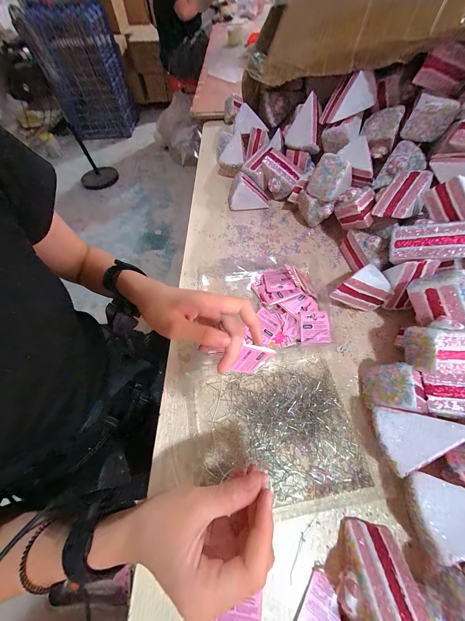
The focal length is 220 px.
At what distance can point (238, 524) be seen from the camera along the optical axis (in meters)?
0.195

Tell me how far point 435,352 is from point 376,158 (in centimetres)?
38.4

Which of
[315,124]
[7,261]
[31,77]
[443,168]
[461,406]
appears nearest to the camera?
[461,406]

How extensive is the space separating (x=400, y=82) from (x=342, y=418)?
21.50 inches

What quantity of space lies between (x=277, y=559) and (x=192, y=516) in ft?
0.466

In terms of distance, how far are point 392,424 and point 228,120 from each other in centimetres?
87.6

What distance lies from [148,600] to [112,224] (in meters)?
1.815

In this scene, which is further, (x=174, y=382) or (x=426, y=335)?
(x=174, y=382)

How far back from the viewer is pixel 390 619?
6.98 inches

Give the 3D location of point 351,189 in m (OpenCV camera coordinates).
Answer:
(0.204, -0.206, 0.380)

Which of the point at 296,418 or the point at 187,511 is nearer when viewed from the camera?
the point at 187,511

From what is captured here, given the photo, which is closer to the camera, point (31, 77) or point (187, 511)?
point (187, 511)

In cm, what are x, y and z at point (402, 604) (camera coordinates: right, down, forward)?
(14.2, 24.5, 18.6)

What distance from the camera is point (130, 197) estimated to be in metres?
1.822

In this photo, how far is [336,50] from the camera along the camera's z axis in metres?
0.501

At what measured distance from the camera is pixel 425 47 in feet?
1.023

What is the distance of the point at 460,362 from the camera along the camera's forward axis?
0.245m

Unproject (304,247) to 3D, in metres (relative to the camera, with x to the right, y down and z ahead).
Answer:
(0.145, -0.127, 0.446)

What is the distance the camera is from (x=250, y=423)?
0.968 ft

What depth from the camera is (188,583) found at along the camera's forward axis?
0.147m

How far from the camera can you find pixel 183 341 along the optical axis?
1.166ft

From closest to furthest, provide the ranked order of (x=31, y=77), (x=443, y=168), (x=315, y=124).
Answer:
(x=443, y=168) < (x=315, y=124) < (x=31, y=77)

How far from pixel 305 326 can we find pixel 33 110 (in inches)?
92.92
